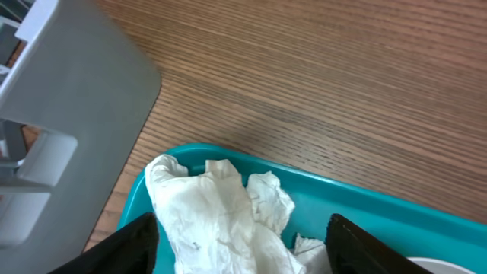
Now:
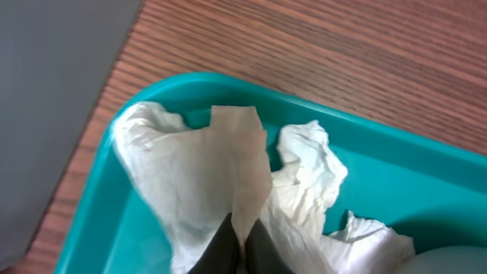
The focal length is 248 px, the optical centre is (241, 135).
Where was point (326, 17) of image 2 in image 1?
[282, 100]
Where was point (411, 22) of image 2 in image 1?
[340, 101]
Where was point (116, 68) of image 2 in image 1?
[140, 137]
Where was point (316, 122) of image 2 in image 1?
[270, 172]
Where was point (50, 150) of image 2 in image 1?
[96, 196]
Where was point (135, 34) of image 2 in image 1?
[152, 114]
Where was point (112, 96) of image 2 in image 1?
[136, 156]
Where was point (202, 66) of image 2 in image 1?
[198, 135]
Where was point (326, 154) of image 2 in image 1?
[279, 193]
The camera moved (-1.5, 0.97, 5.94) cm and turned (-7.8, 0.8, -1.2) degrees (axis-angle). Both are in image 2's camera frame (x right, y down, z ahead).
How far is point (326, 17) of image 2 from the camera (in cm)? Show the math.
Match in image 1: (282, 100)
Lens distortion: small
Without the rotation = (282, 100) rotated by (7.8, -0.8, 1.2) degrees = (281, 66)
Disparity in y = 66 - 17 = 49 px
Pixels from centre = 66 - 135 = -69 px
Depth = (focal length · move down - pixels from centre · move ahead) / disparity = (248 · 0.97 - (-69) · 5.94) / 49 = (240.56 - (-409.86)) / 49 = 650.42 / 49 = 13.3 cm
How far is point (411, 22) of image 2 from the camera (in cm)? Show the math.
Match in image 1: (340, 101)
Lens distortion: small
Without the rotation = (340, 101) rotated by (7.8, -0.8, 1.2) degrees = (340, 68)
Disparity in x = 340 - 411 = -71 px
Pixels from centre = 340 - 241 = 99 px
Depth = (focal length · move right - pixels from centre · move ahead) / disparity = (248 · (-1.5) - 99 · 5.94) / (-71) = (-372 - 588.06) / (-71) = -960.06 / (-71) = 13.5 cm
